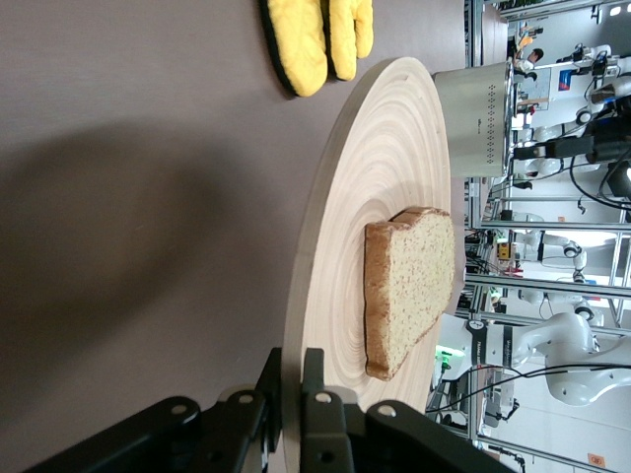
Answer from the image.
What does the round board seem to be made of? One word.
Wood
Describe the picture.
A black gripper holds the edge of a round board with a slice of bread on it, above a plain table in a lab with white robot arms, and the view is turned sideways.
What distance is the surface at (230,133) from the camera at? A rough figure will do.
The estimated depth of the surface at (230,133) from the camera is 12 inches.
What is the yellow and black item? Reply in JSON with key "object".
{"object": "gloves"}
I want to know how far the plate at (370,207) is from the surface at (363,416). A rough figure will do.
The 3D distance between the plate at (370,207) and the surface at (363,416) comes to 6 inches.
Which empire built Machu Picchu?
The Inca Empire
